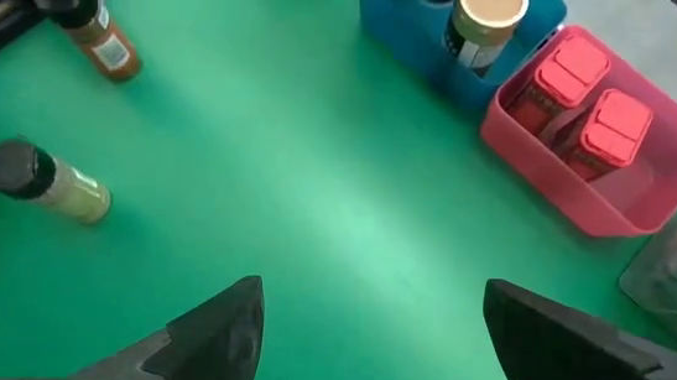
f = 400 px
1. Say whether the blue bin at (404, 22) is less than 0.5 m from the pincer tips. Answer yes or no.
yes
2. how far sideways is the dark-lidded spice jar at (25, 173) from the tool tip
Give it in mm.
250 mm to the left
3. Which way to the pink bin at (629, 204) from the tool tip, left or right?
right
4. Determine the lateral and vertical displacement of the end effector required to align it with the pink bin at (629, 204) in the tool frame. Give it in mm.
296 mm to the right and 72 mm down
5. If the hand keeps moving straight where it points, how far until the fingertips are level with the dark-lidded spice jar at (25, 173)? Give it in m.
roughly 0.201 m
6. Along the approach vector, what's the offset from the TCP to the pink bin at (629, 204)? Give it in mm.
roughly 305 mm
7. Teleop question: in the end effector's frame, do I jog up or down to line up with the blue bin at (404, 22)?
up
